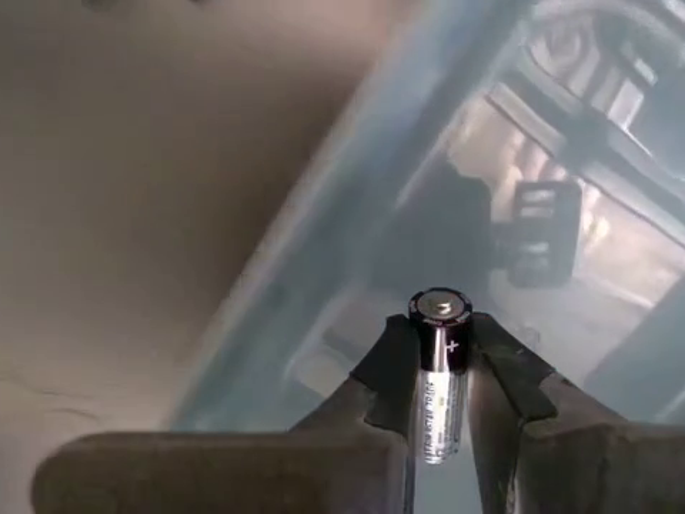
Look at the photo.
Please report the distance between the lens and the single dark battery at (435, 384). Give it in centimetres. About 9.5 centimetres.
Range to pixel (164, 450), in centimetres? About 3.6 centimetres.
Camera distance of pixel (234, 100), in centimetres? About 11.4 centimetres.
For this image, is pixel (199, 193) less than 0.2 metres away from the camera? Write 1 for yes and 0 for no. 1
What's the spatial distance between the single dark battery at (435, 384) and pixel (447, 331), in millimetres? About 13 millimetres.
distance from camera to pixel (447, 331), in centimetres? About 8.9 centimetres.
